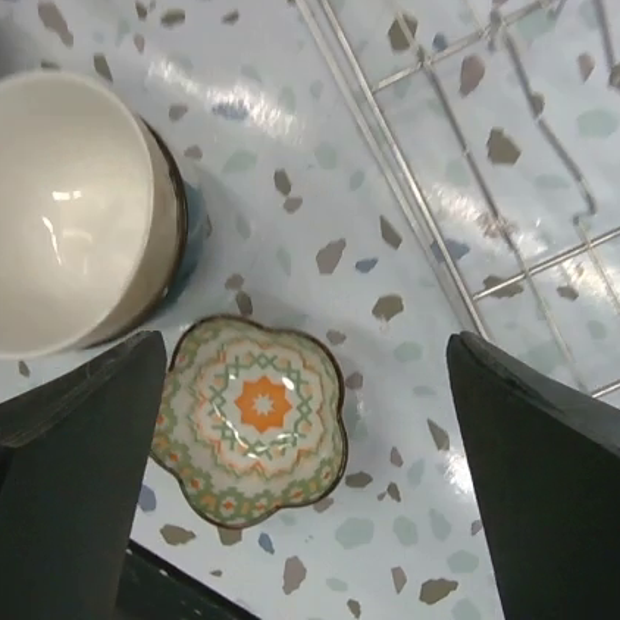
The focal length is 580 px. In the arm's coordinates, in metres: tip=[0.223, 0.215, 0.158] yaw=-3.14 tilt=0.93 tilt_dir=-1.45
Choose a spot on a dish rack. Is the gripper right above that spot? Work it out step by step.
Dish rack: pixel (569, 256)
Going straight down, the gripper lands at: (351, 323)
Offset right in the picture ≈ 0.107 m
Offset up in the picture ≈ 0.034 m
Picture right, in the arm's axes = (cos(yaw), sin(yaw)) = (cos(-3.14), sin(-3.14)) = (-1.000, -0.002)
Picture up, in the arm's axes = (-sin(yaw), cos(yaw)) = (0.002, -1.000)
Move = offset right × picture right + offset up × picture up = 0.107 × (-1.000, -0.002) + 0.034 × (0.002, -1.000) = (-0.107, -0.034) m
Target = tip + move = (0.223, 0.215) + (-0.107, -0.034) = (0.116, 0.181) m
Distance to move = √((-0.107)² + (-0.034)²) = 0.112 m
Lined up (within 0.02 m)? 0.112 ≥ 0.02, so no
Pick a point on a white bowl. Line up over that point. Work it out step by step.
White bowl: pixel (43, 219)
Going straight down, the gripper lands at: (351, 323)
Offset right in the picture ≈ -0.154 m
Offset up in the picture ≈ 0.052 m
Picture right, in the arm's axes = (cos(yaw), sin(yaw)) = (cos(-3.14), sin(-3.14)) = (-1.000, -0.002)
Picture up, in the arm's axes = (-sin(yaw), cos(yaw)) = (0.002, -1.000)
Move = offset right × picture right + offset up × picture up = -0.154 × (-1.000, -0.002) + 0.052 × (0.002, -1.000) = (0.154, -0.052) m
Target = tip + move = (0.223, 0.215) + (0.154, -0.052) = (0.377, 0.163) m
Distance to move = √(0.154² + (-0.052)²) = 0.163 m
Already lined up (within 0.02 m)? 0.163 ≥ 0.02, so no
